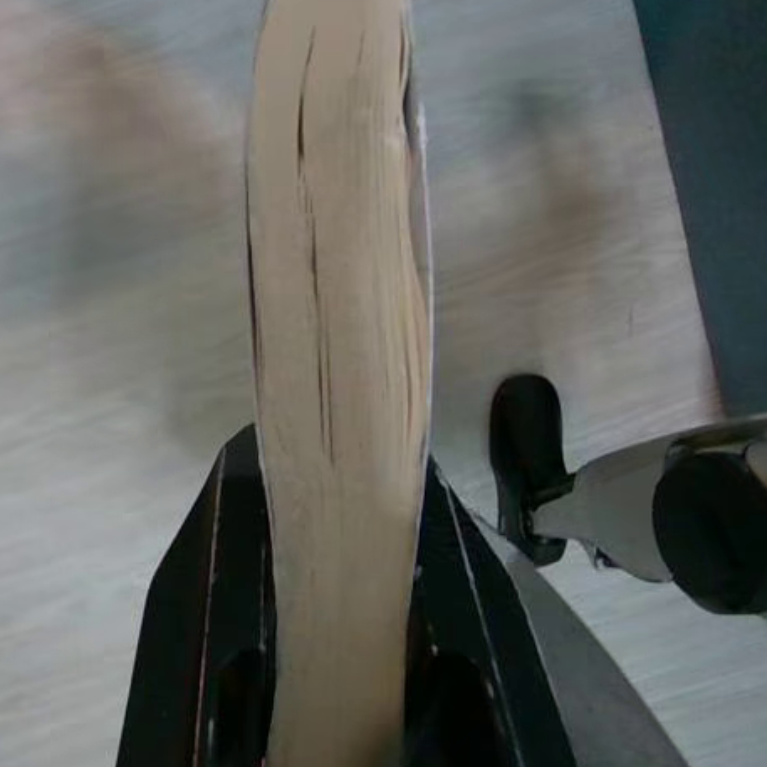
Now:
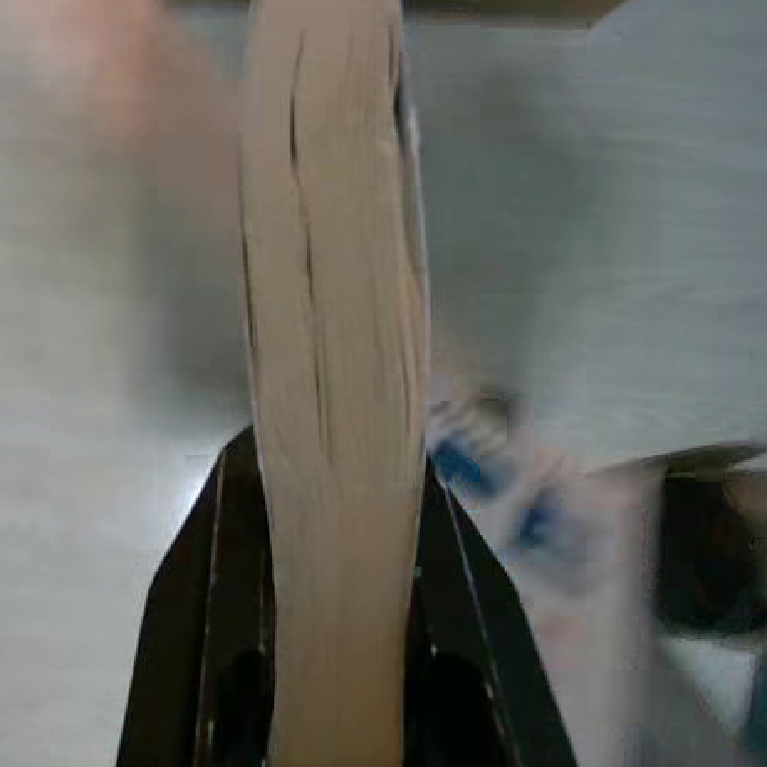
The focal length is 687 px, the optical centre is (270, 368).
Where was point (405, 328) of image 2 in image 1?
moved
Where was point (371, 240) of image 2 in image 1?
moved
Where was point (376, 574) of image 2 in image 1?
moved
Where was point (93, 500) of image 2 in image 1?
out of view
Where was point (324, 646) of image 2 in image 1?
moved
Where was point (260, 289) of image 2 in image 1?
moved
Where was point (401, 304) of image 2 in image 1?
moved
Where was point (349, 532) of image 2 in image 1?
moved
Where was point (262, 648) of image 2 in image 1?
on the gripper
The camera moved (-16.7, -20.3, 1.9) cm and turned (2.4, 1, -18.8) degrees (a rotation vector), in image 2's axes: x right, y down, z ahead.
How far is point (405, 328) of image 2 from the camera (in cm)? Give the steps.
Match in image 1: it moved, so can't triangulate
Depth by eye ≈ 6.8 cm
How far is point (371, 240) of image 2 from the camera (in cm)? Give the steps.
Match in image 1: it moved, so can't triangulate
Depth by eye ≈ 6.7 cm
